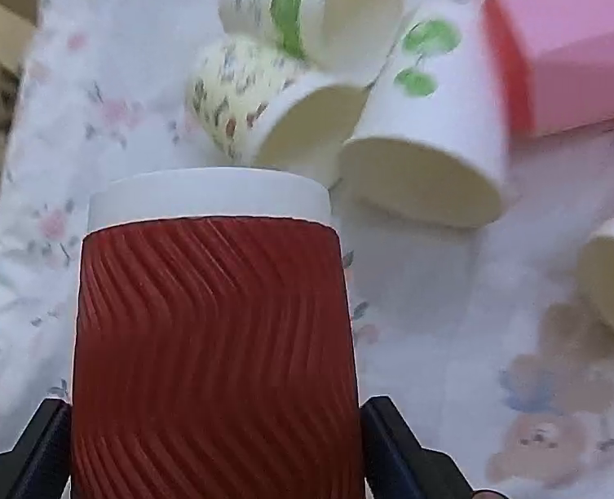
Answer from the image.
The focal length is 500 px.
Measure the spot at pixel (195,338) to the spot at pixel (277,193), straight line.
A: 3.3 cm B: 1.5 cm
A
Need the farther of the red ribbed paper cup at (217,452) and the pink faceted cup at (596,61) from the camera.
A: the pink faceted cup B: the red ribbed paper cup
A
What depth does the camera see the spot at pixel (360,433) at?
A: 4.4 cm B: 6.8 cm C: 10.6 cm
C
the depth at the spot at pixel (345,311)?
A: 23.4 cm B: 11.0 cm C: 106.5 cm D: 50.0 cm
B
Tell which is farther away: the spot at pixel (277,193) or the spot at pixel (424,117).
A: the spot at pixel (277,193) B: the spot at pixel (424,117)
B
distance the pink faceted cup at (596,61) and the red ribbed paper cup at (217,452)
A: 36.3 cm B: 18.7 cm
B
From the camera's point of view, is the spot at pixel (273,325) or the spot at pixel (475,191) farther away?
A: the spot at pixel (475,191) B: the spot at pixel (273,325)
A
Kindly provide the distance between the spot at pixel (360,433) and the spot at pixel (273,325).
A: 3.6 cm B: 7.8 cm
A
